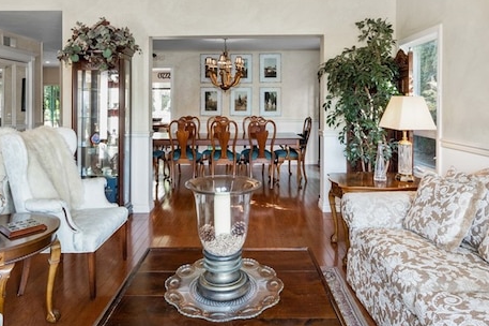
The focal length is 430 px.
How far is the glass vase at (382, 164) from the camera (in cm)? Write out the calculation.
Opposite edges: (382, 141), (378, 182)
Real size ≈ 35.3 cm
Size in the image = √((382 − 378)² + (182 − 141)²) = 41 px
Distance from the camera = focal length × real size / size in the image = 430 × 35.3 / 41 = 370.2 cm
